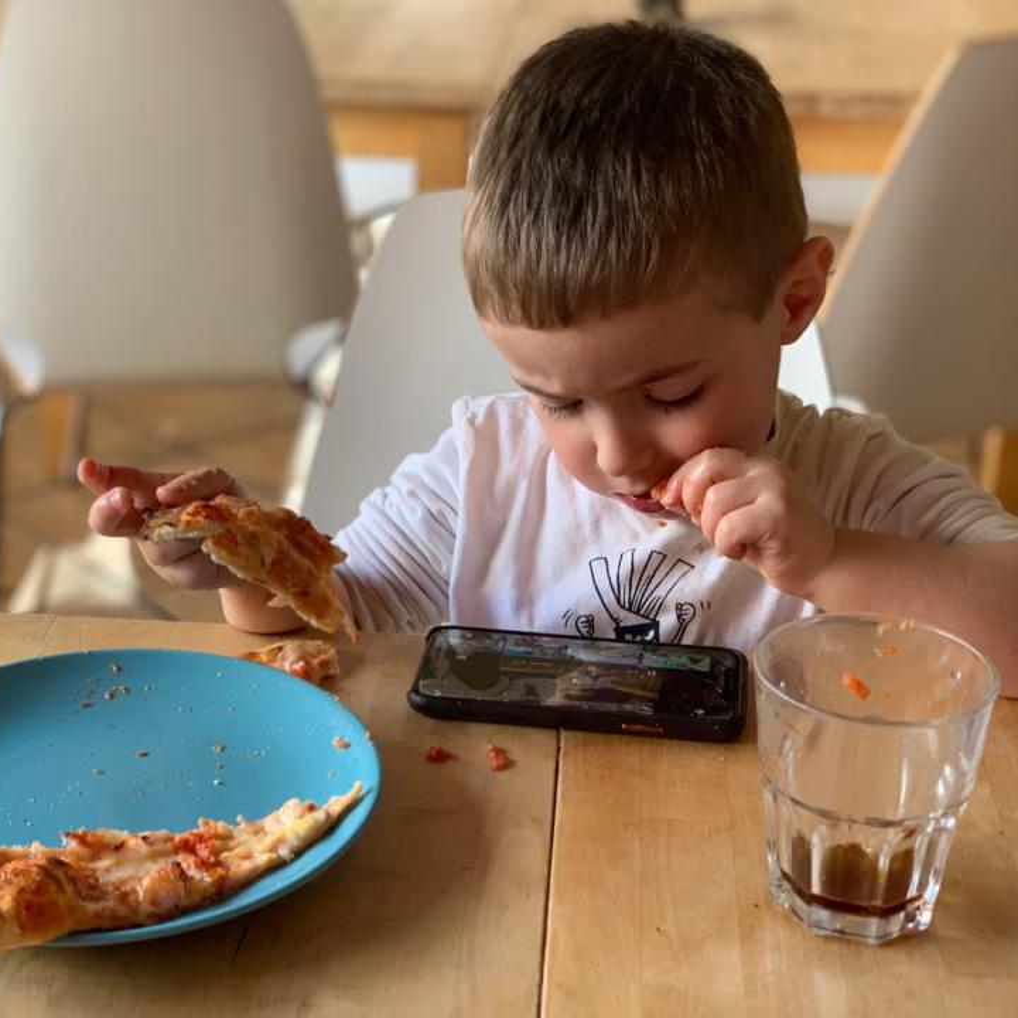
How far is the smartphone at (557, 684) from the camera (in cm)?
90.9
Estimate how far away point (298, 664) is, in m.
0.962
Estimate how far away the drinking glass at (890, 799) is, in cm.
72.2
